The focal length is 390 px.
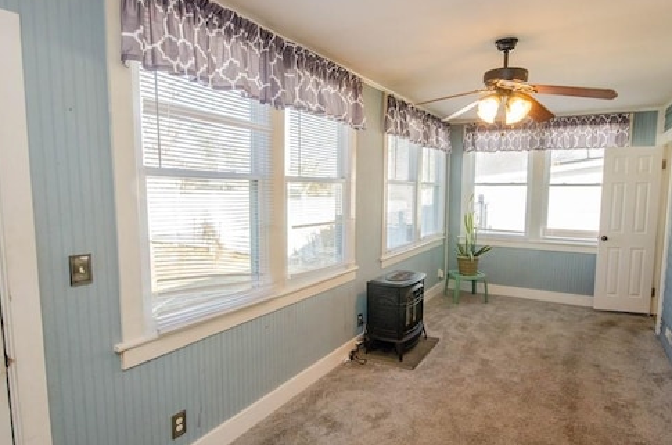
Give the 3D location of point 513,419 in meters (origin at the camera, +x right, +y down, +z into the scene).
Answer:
(1.15, 1.27, 2.43)

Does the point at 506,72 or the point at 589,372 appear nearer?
the point at 506,72

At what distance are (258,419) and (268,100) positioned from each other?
194 cm

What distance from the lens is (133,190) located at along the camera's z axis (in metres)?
1.77

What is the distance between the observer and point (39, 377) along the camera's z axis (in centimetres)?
153

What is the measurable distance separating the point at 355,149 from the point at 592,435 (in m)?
2.54

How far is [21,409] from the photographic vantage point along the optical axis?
1502 millimetres

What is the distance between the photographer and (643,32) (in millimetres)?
2248

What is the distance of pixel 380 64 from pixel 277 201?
1358 mm

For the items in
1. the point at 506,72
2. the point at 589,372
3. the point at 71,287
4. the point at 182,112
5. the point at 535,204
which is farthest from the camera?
the point at 535,204

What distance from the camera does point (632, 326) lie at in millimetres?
3986

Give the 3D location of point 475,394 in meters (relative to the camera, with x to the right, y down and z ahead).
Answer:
(1.01, 1.24, 2.74)

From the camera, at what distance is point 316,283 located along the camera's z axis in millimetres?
2907

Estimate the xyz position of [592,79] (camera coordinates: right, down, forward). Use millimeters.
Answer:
(2180, -1209, 3210)

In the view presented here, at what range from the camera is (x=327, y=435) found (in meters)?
2.32

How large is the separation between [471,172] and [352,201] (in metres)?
2.78

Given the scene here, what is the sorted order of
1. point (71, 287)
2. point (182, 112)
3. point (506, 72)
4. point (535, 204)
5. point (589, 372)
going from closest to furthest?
1. point (71, 287)
2. point (182, 112)
3. point (506, 72)
4. point (589, 372)
5. point (535, 204)

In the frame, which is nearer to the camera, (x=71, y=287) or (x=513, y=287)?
(x=71, y=287)

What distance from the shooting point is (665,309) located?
348 centimetres

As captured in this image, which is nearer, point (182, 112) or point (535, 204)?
point (182, 112)

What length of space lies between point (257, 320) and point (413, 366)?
4.76 feet

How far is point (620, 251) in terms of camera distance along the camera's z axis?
4.34 metres

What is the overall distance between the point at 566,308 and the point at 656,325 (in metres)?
0.92
